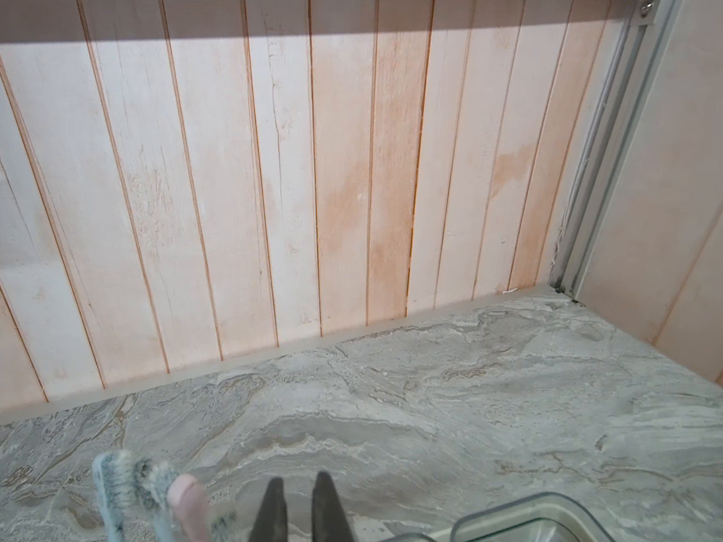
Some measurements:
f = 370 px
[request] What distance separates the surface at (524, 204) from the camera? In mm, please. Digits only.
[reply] 568
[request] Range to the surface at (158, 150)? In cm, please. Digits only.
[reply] 33.9
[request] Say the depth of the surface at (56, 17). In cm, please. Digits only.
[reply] 27.3
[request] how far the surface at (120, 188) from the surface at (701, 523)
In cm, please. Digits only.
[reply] 55.7
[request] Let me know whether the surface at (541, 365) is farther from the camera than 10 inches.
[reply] yes
